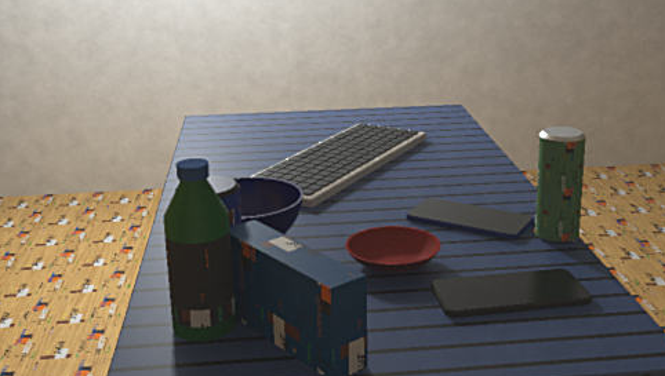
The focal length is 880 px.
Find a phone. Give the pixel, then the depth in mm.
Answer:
(509, 292), 916 mm

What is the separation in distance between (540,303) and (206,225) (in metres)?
0.346

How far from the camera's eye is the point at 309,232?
1.105m

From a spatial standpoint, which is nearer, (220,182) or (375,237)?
(220,182)

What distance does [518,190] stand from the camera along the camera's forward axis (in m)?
1.227

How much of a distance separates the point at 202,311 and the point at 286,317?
86mm

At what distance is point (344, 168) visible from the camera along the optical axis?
1.284 m

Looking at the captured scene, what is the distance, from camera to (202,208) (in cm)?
82.0

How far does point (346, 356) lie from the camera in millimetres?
782

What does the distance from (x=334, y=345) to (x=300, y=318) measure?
0.154ft

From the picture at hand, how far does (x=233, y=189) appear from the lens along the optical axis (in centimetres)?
90.4

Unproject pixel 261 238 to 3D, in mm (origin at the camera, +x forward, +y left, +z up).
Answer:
(854, 69, -49)

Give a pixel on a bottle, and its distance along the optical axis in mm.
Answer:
[199,256], 827 mm

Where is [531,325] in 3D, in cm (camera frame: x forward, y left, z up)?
(86.6, -19.6, -13.6)

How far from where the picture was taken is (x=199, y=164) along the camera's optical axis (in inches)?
32.39

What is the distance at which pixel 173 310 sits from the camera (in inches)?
33.89

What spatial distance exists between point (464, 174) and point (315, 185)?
0.768ft

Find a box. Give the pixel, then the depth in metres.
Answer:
[300, 299], 0.792 metres
